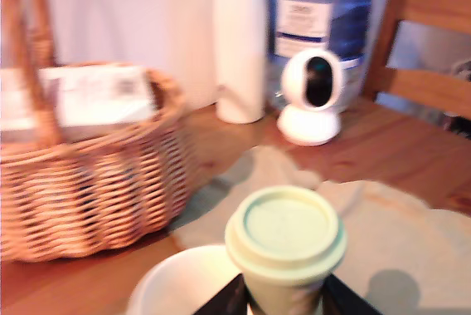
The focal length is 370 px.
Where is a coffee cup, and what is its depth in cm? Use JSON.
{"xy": [284, 234], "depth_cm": 10.6}
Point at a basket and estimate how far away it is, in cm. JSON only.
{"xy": [81, 198], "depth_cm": 27.6}
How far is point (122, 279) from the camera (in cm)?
31.0
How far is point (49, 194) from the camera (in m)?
0.265
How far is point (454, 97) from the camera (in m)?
0.672
